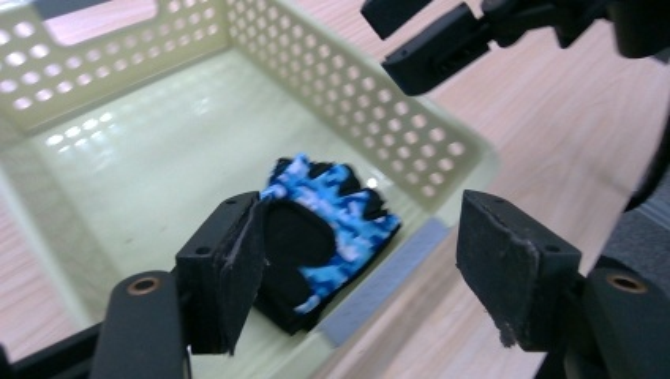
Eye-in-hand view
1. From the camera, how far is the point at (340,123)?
0.29 m
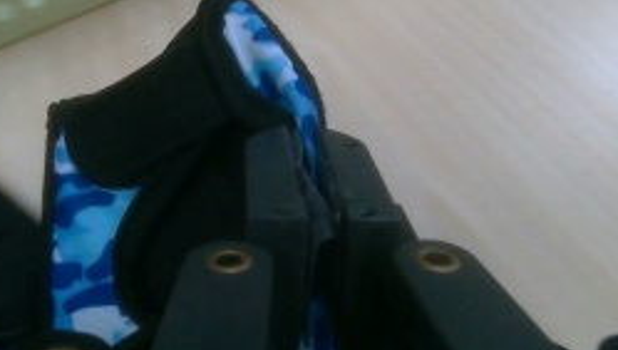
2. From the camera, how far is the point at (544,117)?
0.26 m
